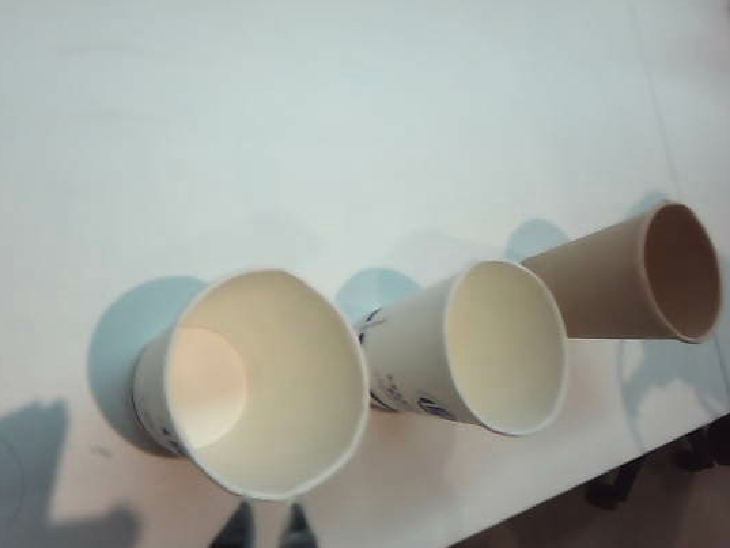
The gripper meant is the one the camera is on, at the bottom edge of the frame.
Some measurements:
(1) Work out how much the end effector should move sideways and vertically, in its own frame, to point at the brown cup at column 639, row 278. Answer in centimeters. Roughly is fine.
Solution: Right by 16cm / down by 7cm
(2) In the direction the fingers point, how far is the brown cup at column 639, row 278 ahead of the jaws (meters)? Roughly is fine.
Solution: ~0.20m
